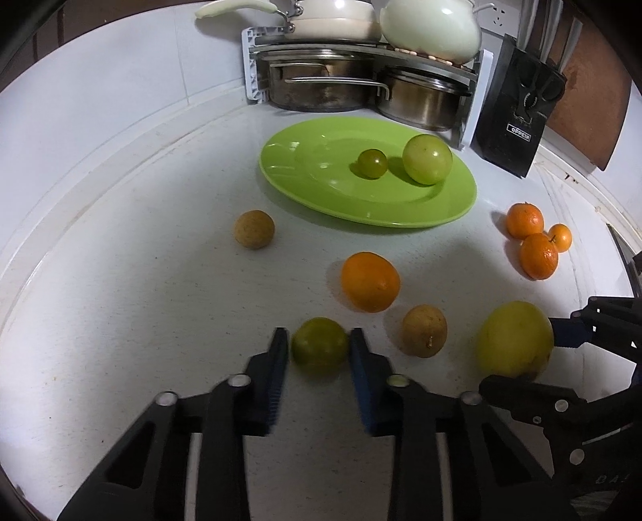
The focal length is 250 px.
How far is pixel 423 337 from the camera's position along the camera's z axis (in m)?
0.11

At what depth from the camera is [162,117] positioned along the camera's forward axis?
269mm

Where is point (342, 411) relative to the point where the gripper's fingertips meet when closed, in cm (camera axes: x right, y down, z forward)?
(1.2, 3.5, -2.1)

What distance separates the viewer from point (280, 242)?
0.18 meters

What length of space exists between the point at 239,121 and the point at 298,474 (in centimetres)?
44.9

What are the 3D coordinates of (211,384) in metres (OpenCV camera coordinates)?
(-0.058, 0.061, 0.115)

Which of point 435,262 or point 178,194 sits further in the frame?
point 178,194

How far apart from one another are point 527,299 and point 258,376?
0.20m

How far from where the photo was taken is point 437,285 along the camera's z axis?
15.4 centimetres

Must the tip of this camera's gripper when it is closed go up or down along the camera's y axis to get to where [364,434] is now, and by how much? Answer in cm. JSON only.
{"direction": "down", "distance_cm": 4.6}

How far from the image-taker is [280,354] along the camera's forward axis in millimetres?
99

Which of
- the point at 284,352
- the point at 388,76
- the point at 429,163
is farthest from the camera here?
the point at 388,76

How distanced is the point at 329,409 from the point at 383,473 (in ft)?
0.15

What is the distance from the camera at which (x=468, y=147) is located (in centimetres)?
31.3

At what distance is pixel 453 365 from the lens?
0.399 feet

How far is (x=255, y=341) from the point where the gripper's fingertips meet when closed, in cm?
3.5

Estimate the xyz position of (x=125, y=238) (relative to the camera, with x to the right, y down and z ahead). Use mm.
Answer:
(-185, -32, 182)

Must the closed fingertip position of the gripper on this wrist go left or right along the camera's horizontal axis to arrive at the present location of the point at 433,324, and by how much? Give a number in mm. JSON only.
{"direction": "right", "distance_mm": 58}

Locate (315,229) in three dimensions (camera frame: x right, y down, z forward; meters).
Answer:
(-0.002, -0.032, 0.184)

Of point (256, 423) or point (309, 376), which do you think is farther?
point (309, 376)

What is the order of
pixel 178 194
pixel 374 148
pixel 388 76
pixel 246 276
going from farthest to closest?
pixel 388 76, pixel 374 148, pixel 178 194, pixel 246 276

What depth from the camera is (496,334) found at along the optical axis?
0.319 feet

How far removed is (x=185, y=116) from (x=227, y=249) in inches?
12.04

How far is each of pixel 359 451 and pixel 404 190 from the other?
0.677 ft

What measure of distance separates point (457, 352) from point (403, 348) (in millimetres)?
37

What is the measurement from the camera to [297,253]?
0.17 m

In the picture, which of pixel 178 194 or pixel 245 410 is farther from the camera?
pixel 178 194
